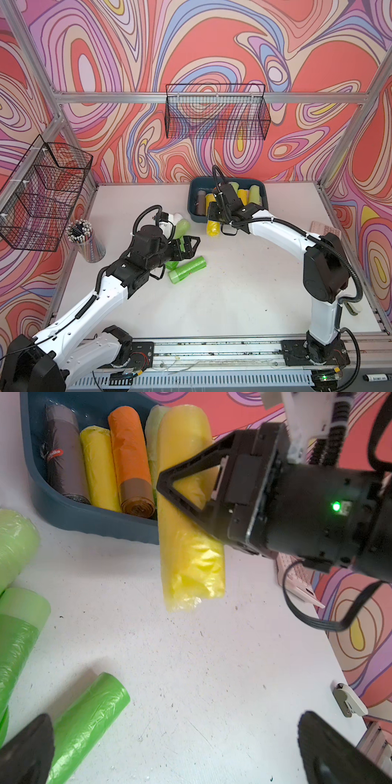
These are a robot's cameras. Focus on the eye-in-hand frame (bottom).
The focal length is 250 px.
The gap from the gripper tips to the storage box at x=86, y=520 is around 250 mm.
